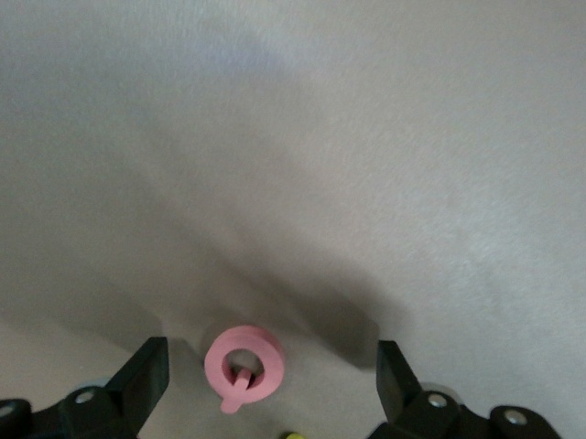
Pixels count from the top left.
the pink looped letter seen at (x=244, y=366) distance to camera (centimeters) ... 15.4
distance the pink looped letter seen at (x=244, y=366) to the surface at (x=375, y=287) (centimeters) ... 6.7
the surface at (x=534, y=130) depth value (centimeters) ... 13.2
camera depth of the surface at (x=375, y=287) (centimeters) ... 14.6
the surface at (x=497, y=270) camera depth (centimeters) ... 14.3
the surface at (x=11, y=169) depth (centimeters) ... 14.0
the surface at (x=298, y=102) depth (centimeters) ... 13.2
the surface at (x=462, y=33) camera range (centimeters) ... 12.6
